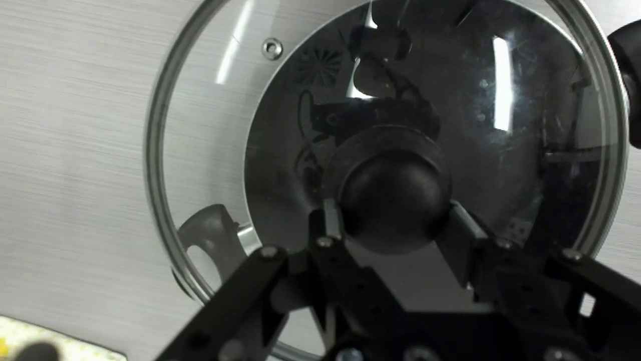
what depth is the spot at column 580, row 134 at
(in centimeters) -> 20.1 cm
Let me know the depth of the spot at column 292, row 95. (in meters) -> 0.204 m
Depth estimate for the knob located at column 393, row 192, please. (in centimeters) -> 15.0 cm
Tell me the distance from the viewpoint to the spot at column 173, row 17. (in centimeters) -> 33.3 cm
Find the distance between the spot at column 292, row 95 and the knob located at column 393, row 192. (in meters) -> 0.088 m
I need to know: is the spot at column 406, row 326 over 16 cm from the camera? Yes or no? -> no
